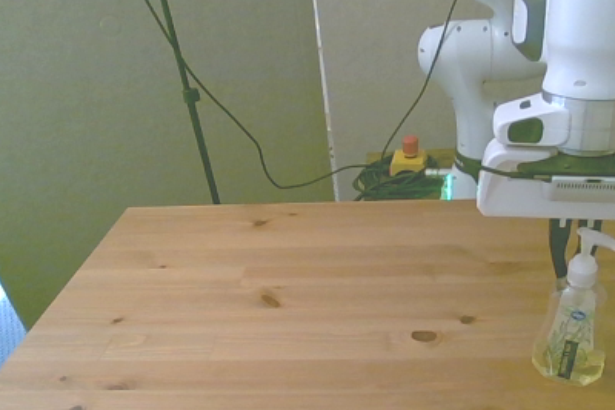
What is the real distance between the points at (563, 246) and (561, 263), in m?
0.02
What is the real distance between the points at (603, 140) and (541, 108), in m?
0.06
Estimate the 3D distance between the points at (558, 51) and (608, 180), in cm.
13.3
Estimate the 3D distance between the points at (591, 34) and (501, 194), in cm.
16.7
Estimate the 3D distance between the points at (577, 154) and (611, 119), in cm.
4.5
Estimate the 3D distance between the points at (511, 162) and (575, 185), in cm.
6.6
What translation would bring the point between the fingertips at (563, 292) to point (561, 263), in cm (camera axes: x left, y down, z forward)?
0.9, -3.2, -2.8
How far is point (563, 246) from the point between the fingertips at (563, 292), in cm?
6.3
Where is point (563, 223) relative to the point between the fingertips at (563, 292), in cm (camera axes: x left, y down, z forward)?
1.4, -7.3, -4.9
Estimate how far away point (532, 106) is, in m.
0.56
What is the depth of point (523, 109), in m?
0.56
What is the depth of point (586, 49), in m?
0.50
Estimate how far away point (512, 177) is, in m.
0.59
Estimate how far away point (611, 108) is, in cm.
51.8
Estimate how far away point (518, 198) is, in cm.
59.3
